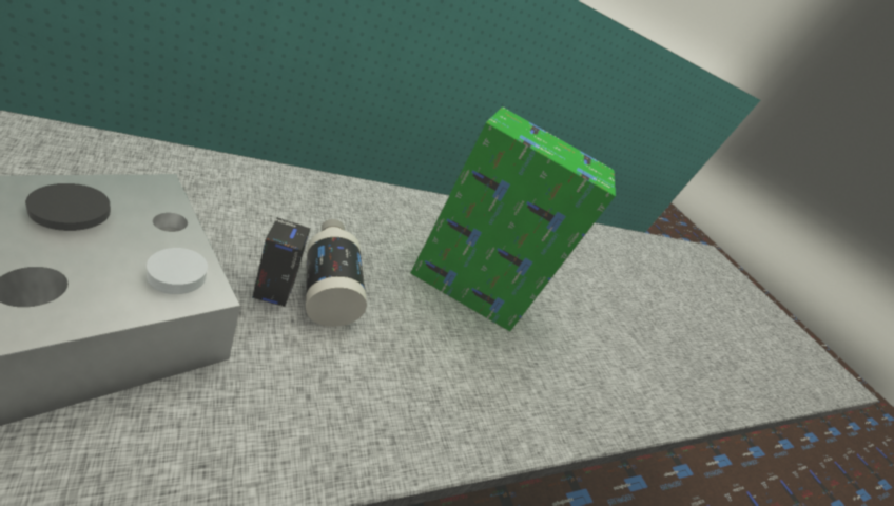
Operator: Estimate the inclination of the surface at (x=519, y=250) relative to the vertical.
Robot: 0 degrees
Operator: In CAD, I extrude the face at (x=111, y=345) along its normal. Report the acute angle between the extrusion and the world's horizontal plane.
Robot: 0 degrees
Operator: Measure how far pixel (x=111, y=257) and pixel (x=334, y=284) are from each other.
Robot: 7.3 inches
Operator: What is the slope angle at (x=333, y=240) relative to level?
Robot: 16 degrees
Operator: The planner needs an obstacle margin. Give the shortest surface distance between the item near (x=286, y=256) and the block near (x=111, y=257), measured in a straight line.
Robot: 1.8 inches
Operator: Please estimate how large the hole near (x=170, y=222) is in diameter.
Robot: 1.1 inches
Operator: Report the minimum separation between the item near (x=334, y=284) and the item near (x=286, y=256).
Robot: 0.3 inches
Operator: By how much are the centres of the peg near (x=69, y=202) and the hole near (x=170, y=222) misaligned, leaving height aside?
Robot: 2.8 inches
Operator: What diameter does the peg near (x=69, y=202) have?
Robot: 2.1 inches
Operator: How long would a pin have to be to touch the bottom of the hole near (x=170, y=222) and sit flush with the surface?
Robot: 0.7 inches
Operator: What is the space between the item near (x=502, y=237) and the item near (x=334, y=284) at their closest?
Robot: 3.3 inches
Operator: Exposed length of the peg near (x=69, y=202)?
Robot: 0.3 inches
